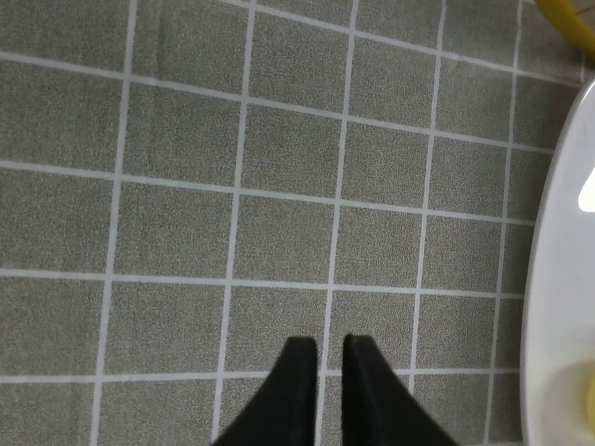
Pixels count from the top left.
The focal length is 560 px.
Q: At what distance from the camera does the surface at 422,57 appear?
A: 27.7 cm
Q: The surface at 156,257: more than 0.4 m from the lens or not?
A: no
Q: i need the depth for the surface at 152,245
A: 23.0 cm
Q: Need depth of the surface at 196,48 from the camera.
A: 23.6 cm
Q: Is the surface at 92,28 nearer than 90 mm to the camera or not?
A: no
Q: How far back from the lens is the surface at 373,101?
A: 26.7 cm
